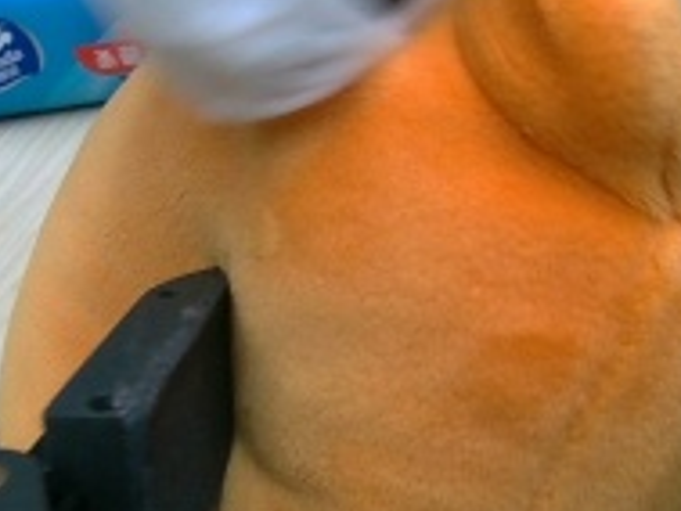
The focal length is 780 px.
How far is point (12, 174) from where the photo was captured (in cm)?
31.1

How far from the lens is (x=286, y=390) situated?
0.079m

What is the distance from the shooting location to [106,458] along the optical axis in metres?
0.066

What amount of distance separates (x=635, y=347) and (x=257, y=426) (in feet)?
0.128

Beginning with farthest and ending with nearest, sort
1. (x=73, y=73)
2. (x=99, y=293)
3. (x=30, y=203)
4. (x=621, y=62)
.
1. (x=73, y=73)
2. (x=30, y=203)
3. (x=99, y=293)
4. (x=621, y=62)

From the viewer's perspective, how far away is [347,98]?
0.256 ft

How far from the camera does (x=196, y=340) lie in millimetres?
77

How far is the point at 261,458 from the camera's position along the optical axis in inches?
3.19

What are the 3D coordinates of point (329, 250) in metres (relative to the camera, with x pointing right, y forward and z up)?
(-0.001, 0.078, 0.001)

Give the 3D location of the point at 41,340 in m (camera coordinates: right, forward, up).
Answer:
(-0.038, 0.104, -0.011)

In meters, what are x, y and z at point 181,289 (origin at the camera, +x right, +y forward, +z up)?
(-0.017, 0.087, -0.004)

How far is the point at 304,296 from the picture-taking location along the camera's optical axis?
0.079m

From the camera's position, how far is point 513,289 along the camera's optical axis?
0.073 m

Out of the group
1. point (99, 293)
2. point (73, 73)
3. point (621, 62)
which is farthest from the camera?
point (73, 73)

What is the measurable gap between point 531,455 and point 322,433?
2.0 centimetres

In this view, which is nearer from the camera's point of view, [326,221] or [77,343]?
[326,221]

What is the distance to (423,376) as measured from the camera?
7.4 cm

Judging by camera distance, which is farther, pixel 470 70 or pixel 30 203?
pixel 30 203

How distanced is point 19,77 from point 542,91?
294mm

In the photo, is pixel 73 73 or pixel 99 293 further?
pixel 73 73

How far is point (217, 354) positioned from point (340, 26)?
36 millimetres

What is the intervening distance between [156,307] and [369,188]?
0.026m
